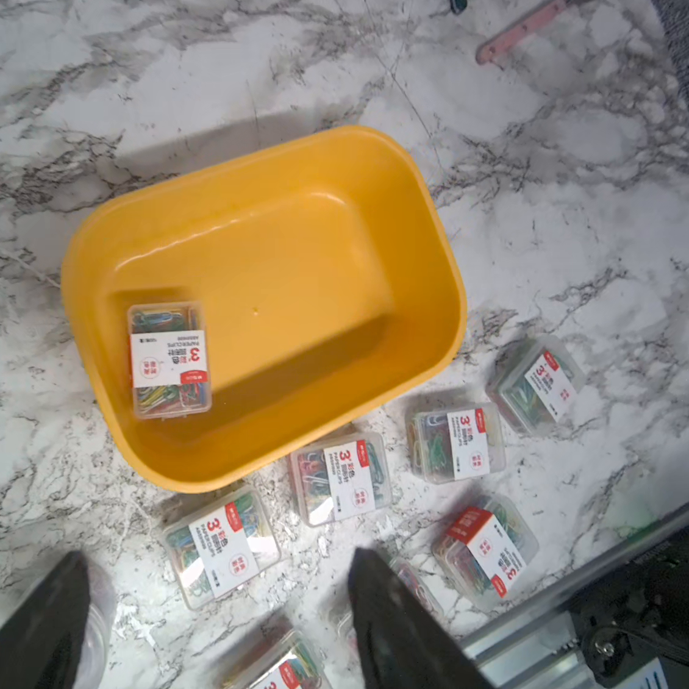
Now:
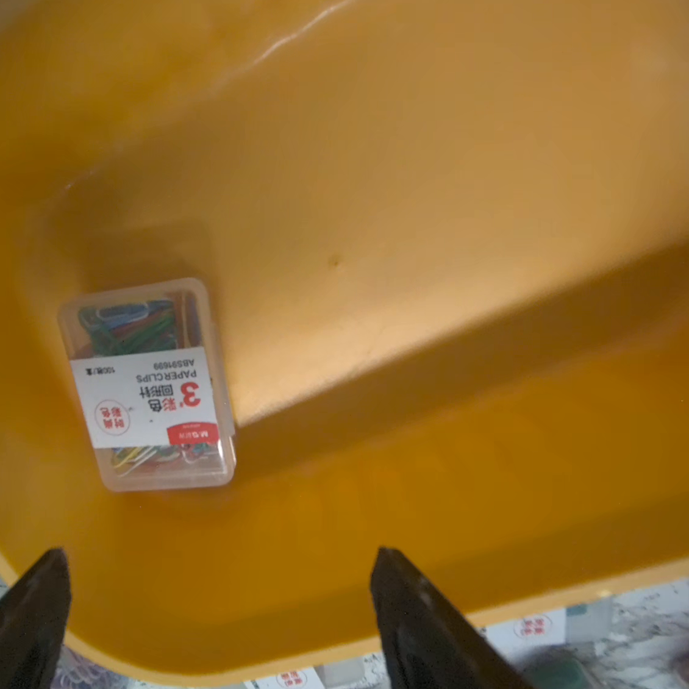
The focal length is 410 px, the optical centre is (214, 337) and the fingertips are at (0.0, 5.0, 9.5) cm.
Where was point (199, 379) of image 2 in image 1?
[200, 346]
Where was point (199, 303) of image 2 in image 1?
[198, 314]
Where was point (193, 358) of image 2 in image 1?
[198, 335]
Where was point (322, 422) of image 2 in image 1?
[250, 393]
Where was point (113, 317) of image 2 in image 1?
[153, 319]
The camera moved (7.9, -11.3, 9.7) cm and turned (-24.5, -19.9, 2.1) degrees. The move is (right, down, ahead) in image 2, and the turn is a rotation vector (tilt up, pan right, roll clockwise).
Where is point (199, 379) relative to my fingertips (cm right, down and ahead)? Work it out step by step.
Same point in image 1: (200, 346)
Lens distortion: small
Corrected for the turn = (200, 346) rotated by (24.5, 19.9, -2.1) degrees = (351, 152)
Parallax in y = 152 − 379 = -227 px
Pixels from centre = 152 − 337 = -185 px
Depth = (focal length × move down − pixels from centre × move ahead) ÷ parallax = (410 × (-11.3) − (-185) × 9.7) ÷ (-227) = (-4633 − (-1794.5)) ÷ (-227) = -2838.5 ÷ (-227) = 12.5 cm
Right of the camera = (x − centre x) × depth ÷ focal length = (199 − 214) × 12.5 ÷ 410 = -0.5 cm
Down from the camera = (y − centre y) × depth ÷ focal length = (379 − 337) × 12.5 ÷ 410 = 1.3 cm
From the fingertips = (right, down, depth) − fingertips = (-0.5, 1.3, 12.5) − (0.0, 5.0, 9.5) = (-0.5, -3.7, 3.0) cm
Between the fingers? no
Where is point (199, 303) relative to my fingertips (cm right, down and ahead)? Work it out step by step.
Same point in image 1: (198, 314)
Lens distortion: small
Corrected for the turn = (198, 314) rotated by (24.5, 19.9, -2.1) degrees = (350, 111)
Parallax in y = 111 − 303 = -192 px
Pixels from centre = 111 − 337 = -226 px
Depth = (focal length × move down − pixels from centre × move ahead) ÷ parallax = (410 × (-11.3) − (-226) × 9.7) ÷ (-192) = (-4633 − (-2192.2)) ÷ (-192) = -2440.8 ÷ (-192) = 12.7 cm
Right of the camera = (x − centre x) × depth ÷ focal length = (199 − 214) × 12.7 ÷ 410 = -0.5 cm
Down from the camera = (y − centre y) × depth ÷ focal length = (303 − 337) × 12.7 ÷ 410 = -1.1 cm
From the fingertips = (right, down, depth) − fingertips = (-0.5, -1.1, 12.7) − (0.0, 5.0, 9.5) = (-0.5, -6.1, 3.2) cm
Between the fingers? no
